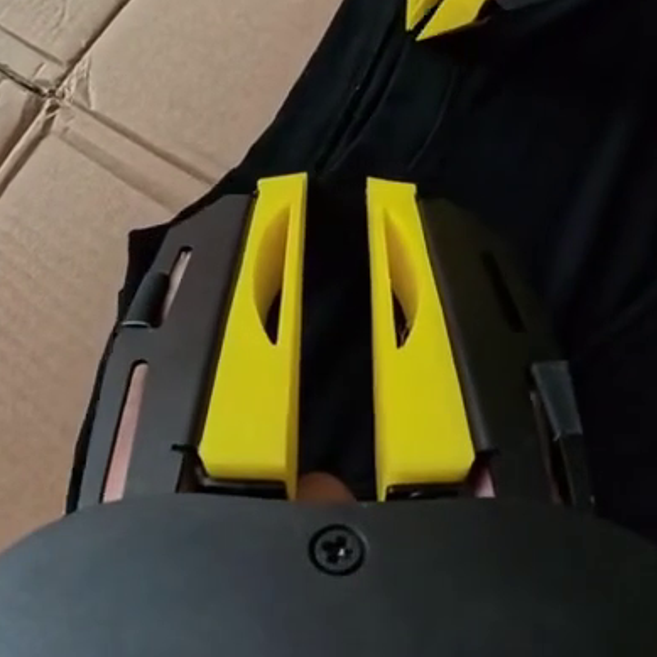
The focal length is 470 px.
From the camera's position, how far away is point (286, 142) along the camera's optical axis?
23.9cm

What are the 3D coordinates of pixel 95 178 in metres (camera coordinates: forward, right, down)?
(0.247, -0.137, -0.081)

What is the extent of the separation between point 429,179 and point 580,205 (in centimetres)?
8.8

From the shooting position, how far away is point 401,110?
0.241m

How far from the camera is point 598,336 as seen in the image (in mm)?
233

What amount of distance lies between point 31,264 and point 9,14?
0.637ft

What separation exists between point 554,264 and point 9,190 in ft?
1.052

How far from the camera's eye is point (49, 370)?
0.796ft

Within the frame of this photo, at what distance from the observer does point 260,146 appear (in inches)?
9.44

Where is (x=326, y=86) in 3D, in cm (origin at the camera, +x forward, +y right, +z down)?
(24.1, -0.1, -13.3)

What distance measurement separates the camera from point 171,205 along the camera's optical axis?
9.76 inches

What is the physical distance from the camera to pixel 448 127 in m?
0.241

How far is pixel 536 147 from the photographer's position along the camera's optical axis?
0.791 feet

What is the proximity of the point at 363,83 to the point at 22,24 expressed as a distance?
0.251 m

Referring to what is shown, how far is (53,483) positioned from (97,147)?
0.196 meters

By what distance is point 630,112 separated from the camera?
0.789ft

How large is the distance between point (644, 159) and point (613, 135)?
0.084 feet

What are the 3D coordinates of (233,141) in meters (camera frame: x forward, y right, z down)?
(0.249, -0.054, -0.104)
